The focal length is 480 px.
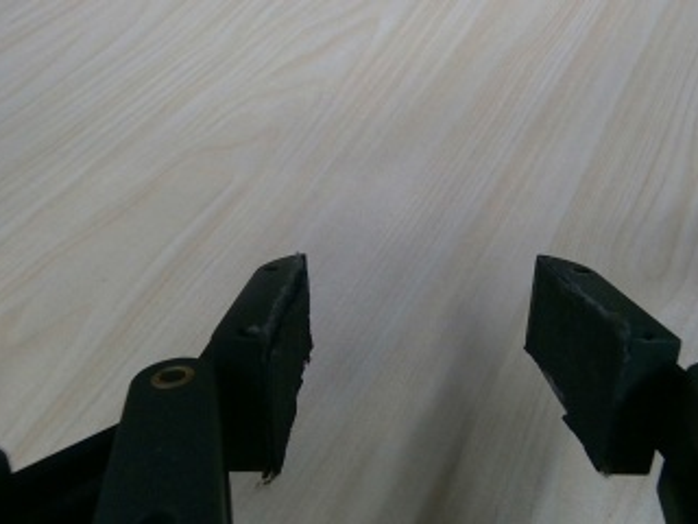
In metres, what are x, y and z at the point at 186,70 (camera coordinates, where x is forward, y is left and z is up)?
(0.242, 0.081, 0.096)

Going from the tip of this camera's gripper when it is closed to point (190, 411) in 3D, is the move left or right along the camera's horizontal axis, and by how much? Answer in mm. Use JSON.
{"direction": "left", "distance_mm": 38}

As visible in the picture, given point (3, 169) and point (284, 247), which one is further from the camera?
point (3, 169)

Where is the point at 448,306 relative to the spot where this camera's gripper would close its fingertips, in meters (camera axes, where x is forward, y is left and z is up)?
(0.046, -0.017, -0.008)

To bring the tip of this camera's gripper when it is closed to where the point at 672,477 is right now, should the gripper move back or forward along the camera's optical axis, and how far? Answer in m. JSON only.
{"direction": "back", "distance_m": 0.047}

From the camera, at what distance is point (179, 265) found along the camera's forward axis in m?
0.179

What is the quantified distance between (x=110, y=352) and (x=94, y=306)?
0.067ft

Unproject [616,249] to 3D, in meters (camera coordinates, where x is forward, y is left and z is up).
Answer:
(0.163, -0.096, 0.004)

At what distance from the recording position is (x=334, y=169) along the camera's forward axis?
197mm

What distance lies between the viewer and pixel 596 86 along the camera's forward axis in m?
0.208

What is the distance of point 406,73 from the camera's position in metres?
0.225

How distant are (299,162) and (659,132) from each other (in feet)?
0.500

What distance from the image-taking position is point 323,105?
0.714ft

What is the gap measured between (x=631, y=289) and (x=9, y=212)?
9.49 inches

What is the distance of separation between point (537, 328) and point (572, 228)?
8.5 cm

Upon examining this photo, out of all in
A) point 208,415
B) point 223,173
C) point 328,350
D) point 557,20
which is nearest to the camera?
point 208,415

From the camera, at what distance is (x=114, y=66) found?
9.81 inches

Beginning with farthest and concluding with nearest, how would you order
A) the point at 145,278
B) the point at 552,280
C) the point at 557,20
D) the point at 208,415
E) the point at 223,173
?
the point at 557,20 > the point at 223,173 > the point at 145,278 > the point at 552,280 > the point at 208,415

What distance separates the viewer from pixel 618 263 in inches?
6.31

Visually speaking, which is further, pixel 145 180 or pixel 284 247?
pixel 145 180

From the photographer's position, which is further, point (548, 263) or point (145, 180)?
point (145, 180)

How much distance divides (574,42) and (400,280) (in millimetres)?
160

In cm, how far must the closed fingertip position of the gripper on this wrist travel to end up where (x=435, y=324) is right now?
4.7

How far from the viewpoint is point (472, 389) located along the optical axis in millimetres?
143

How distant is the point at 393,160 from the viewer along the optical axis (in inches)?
7.72

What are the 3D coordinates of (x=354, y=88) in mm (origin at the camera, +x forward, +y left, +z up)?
(222, -3, 81)

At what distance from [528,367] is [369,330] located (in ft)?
0.171
